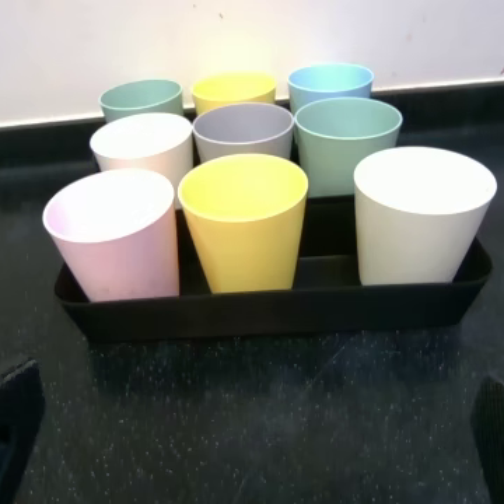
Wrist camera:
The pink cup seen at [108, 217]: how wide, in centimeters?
6.6cm
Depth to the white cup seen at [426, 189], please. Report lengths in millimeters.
276mm
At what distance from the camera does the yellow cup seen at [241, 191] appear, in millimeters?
294mm
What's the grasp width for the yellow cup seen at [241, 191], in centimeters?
6.4cm
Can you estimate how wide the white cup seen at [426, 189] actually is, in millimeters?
66mm
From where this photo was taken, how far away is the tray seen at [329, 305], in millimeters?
268mm
